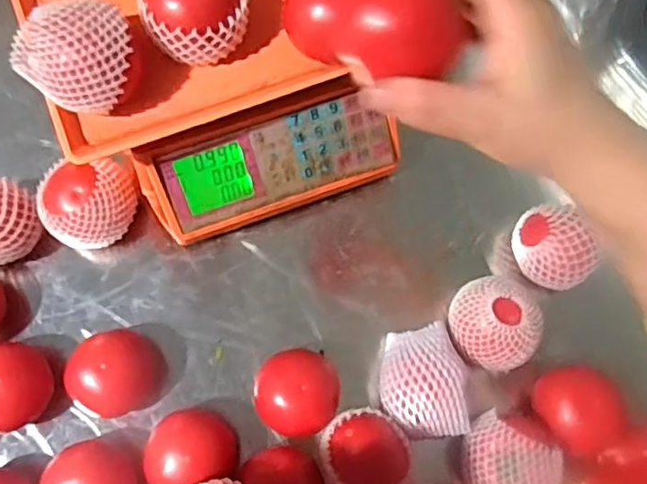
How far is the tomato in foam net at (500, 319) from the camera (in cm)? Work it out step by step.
Endpoints: (494, 275), (495, 375)
True size ~ 8.2 cm
Apparent size = sqrt((495 - 494)**2 + (375 - 275)**2) = 100 px
Focal length ~ 600 px
Distance = focal length * true size / apparent size = 600 * 8.2 / 100 = 49.2 cm
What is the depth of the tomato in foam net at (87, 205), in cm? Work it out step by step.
Endpoints: (35, 203), (139, 203)
True size ~ 8.7 cm
Apparent size = 139 - 35 = 104 px
Distance = focal length * true size / apparent size = 600 * 8.7 / 104 = 50.2 cm
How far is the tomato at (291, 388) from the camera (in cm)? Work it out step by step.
Endpoints: (297, 348), (297, 440)
True size ~ 7.4 cm
Apparent size = 440 - 348 = 92 px
Distance = focal length * true size / apparent size = 600 * 7.4 / 92 = 48.3 cm
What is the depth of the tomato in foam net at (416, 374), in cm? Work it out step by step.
Endpoints: (430, 324), (430, 439)
True size ~ 9.2 cm
Apparent size = 439 - 324 = 115 px
Distance = focal length * true size / apparent size = 600 * 9.2 / 115 = 48.0 cm
